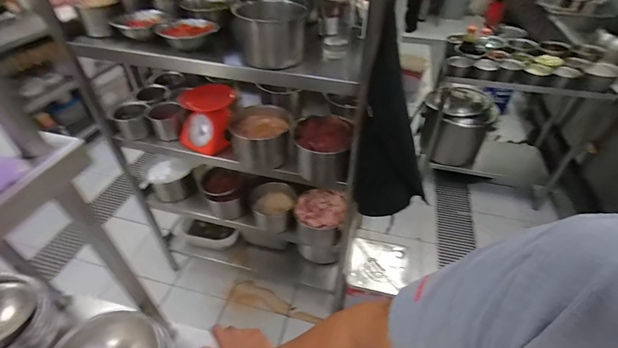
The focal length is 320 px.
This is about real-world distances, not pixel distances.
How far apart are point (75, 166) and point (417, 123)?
5.582 feet

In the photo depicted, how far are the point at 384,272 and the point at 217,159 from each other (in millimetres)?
776

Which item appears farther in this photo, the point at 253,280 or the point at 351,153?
the point at 253,280

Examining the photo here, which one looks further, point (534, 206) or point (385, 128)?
point (534, 206)

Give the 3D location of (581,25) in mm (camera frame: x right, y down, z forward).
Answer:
(1761, -956, 2076)

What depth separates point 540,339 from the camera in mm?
178

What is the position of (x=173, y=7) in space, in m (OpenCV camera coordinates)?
(-0.398, -0.488, 0.942)

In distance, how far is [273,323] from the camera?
149.3cm

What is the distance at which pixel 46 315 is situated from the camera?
1.848ft

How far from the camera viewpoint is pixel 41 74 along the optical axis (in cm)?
187.5

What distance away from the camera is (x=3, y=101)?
283 mm

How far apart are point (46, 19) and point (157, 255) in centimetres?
103.1

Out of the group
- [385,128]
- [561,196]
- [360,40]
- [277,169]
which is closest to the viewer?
[385,128]

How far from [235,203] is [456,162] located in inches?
58.20

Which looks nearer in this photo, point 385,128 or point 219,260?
point 385,128

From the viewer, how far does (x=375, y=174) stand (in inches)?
32.72

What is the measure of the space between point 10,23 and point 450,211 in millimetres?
2828

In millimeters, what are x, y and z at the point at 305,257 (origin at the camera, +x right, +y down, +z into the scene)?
(-14, 375, 1445)

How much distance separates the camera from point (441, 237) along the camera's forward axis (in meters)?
1.777

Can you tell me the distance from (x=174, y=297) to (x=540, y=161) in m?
2.214

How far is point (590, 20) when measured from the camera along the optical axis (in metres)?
2.074

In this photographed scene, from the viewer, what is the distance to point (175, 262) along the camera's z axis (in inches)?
60.98

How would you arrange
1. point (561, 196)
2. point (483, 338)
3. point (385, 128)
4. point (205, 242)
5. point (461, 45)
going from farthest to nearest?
point (561, 196)
point (461, 45)
point (205, 242)
point (385, 128)
point (483, 338)
